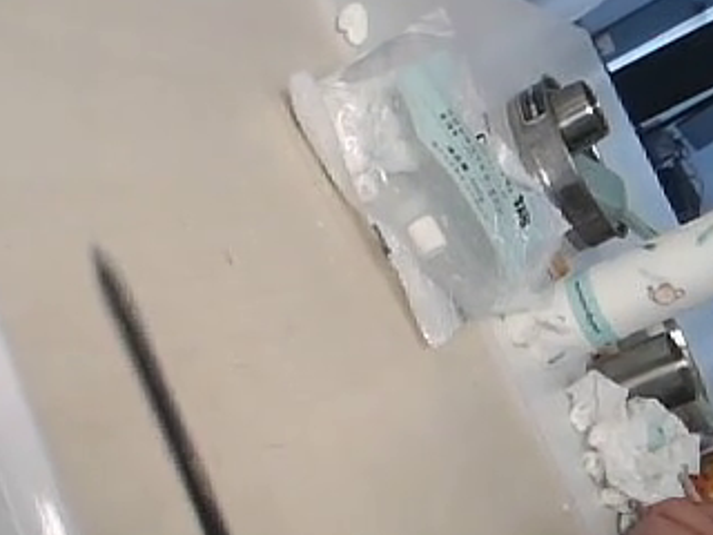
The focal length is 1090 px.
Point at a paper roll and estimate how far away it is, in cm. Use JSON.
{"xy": [680, 270], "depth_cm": 86.1}
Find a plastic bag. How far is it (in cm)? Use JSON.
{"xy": [424, 159], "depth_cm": 78.5}
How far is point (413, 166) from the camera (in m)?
0.785
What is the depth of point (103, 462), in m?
0.410
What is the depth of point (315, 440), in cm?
55.7
